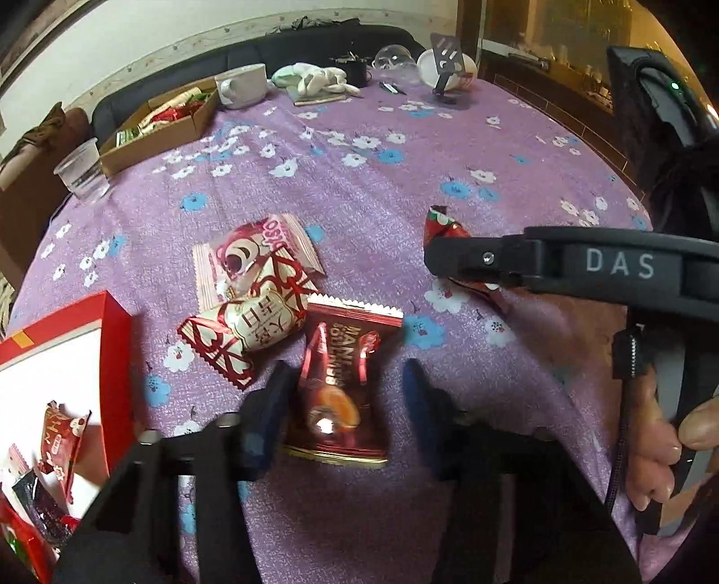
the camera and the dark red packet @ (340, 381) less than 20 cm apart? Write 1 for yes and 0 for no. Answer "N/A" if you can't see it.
1
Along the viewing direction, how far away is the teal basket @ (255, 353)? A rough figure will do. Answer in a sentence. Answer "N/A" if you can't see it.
N/A
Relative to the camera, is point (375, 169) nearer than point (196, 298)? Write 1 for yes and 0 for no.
0
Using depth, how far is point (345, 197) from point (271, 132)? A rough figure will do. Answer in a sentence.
The estimated distance from point (271, 132) to point (345, 197) is 14 cm.
